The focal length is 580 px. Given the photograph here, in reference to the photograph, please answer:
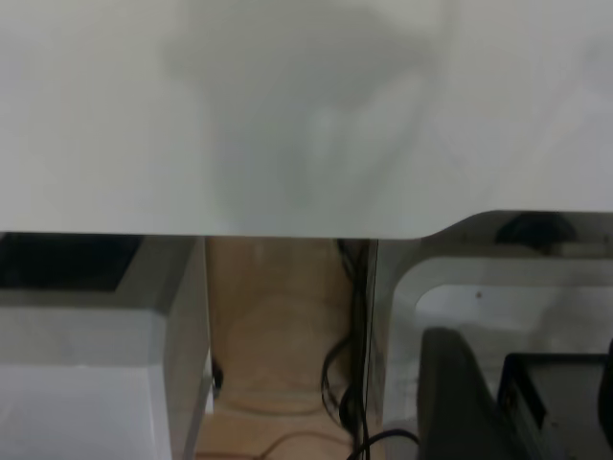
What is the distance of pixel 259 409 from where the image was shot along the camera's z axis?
1.28 m

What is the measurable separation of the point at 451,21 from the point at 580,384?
21.04 inches

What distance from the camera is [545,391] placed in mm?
712

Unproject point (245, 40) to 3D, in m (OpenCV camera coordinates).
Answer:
(-0.042, -0.123, 0.371)

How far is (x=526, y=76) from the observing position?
0.38 metres

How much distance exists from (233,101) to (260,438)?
1072 millimetres

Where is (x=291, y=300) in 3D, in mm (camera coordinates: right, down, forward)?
(-43, 127, 1167)

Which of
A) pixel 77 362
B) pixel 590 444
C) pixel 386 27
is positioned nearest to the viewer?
pixel 386 27

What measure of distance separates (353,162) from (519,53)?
12.6 centimetres

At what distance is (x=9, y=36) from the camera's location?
0.37 meters

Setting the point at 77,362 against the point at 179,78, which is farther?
the point at 77,362

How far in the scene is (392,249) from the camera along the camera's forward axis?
2.621ft

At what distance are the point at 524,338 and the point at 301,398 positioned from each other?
0.61 m

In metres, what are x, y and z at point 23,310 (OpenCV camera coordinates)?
(-0.402, 0.102, 0.823)

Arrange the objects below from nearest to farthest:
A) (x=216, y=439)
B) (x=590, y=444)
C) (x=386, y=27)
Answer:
(x=386, y=27) → (x=590, y=444) → (x=216, y=439)

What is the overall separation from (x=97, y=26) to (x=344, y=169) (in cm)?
18.2

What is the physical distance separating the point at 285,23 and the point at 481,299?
0.49 meters

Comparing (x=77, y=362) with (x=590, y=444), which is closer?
(x=590, y=444)

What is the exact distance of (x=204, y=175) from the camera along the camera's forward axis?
41.5 centimetres

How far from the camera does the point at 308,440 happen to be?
4.318ft

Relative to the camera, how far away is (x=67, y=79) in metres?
0.38

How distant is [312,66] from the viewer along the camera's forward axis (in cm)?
37.9

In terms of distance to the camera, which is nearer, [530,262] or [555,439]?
[555,439]
